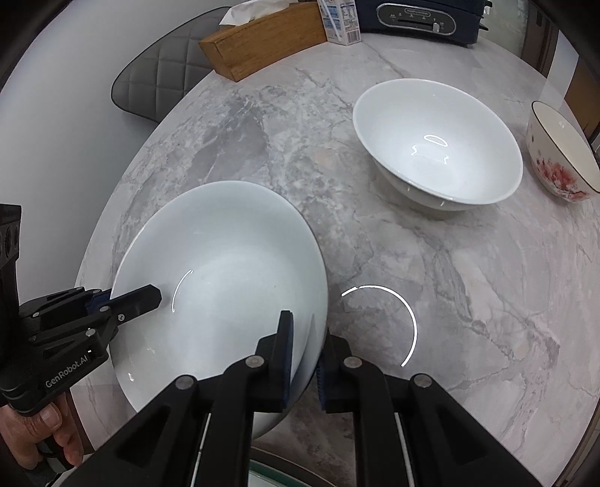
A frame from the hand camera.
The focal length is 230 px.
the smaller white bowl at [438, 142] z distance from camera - 0.147 m.
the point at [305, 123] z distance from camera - 0.212 m.
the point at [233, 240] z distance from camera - 0.158 m.
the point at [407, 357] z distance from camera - 0.131 m.
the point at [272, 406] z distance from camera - 0.065 m.
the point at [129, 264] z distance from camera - 0.141 m.
